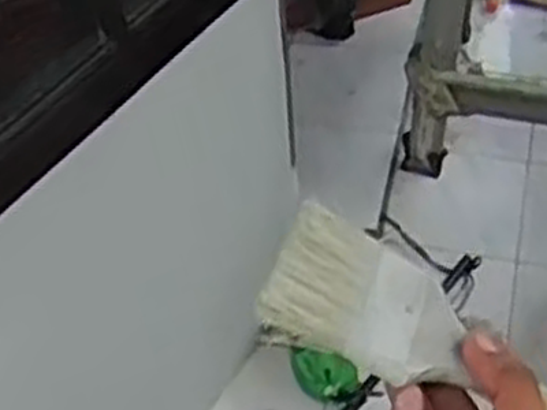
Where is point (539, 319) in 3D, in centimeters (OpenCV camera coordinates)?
(50.7, 21.8, 207.9)

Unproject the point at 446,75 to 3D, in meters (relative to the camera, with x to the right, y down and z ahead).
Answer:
(0.349, -0.260, 2.221)

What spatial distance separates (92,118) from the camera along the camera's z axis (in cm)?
110.6

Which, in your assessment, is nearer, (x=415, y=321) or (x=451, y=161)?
(x=415, y=321)

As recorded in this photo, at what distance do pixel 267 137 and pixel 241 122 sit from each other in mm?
90

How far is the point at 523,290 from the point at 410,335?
5.631 ft

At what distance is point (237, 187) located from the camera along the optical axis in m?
1.899

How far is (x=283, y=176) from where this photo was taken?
2039mm

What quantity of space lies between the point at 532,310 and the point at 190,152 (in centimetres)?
73.8

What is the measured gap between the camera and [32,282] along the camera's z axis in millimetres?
1747

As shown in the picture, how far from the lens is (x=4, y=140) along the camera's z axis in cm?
100.6

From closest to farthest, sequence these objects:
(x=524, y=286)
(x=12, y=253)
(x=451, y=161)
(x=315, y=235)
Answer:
(x=315, y=235)
(x=12, y=253)
(x=524, y=286)
(x=451, y=161)

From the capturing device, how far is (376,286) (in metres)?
0.452

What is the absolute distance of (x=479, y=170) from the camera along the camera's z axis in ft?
7.571

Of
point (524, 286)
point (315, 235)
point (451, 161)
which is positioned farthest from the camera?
point (451, 161)

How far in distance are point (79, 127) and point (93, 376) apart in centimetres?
81.4

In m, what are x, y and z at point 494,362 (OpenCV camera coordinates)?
(0.089, 0.064, 0.440)

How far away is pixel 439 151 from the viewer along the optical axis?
2296 millimetres

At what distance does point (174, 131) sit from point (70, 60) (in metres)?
0.754

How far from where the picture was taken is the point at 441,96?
2189 mm

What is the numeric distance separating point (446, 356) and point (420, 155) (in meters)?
1.877

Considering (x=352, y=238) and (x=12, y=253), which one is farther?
(x=12, y=253)
